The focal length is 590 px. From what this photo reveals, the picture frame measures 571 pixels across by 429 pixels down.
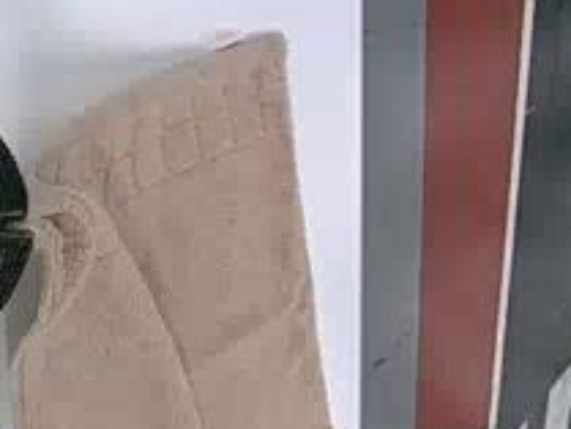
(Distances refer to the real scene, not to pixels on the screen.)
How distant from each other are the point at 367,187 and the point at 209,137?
1687 mm

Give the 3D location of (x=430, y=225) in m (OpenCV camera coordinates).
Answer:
(0.573, 0.045, 2.443)

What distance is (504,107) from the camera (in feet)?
9.056

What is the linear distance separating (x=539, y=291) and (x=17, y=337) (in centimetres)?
376.3

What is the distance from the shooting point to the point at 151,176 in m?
0.360

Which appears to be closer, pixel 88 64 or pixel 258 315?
pixel 88 64

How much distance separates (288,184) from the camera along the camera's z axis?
17.66 inches

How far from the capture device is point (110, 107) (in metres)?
0.334

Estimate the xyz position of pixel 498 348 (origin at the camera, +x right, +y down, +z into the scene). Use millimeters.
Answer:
(1152, 734, 3338)

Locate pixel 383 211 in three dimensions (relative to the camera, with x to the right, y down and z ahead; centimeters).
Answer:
(34.3, -0.9, 215.3)

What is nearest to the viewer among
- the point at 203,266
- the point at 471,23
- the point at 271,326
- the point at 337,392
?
the point at 203,266

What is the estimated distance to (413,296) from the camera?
2458mm

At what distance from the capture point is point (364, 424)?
2374mm

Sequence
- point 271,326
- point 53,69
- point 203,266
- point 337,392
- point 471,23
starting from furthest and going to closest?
point 471,23 > point 337,392 > point 271,326 > point 203,266 > point 53,69

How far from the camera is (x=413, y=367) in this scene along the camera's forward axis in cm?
259.2

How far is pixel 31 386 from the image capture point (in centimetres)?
32.7

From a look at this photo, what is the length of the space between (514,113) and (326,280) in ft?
8.516

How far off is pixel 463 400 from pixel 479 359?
0.230 meters

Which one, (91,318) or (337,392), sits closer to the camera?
(91,318)

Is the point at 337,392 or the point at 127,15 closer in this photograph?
the point at 127,15

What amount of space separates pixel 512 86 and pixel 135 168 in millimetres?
2728

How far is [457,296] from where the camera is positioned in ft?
9.138

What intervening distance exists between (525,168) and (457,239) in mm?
733
